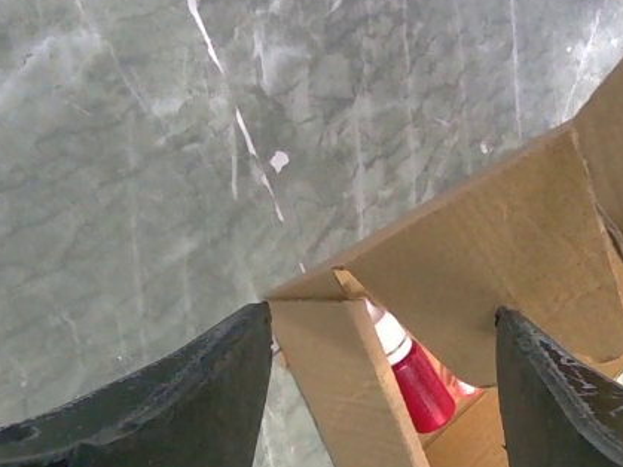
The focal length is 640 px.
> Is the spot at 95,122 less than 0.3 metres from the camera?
yep
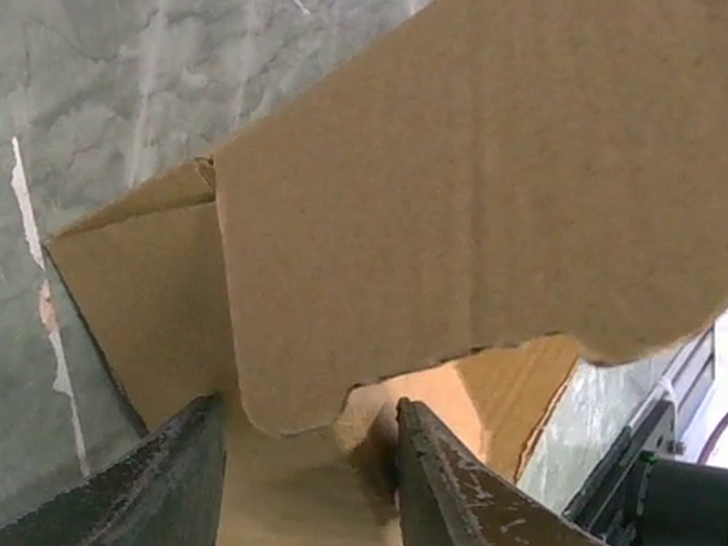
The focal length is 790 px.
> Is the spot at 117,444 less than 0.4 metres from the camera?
yep
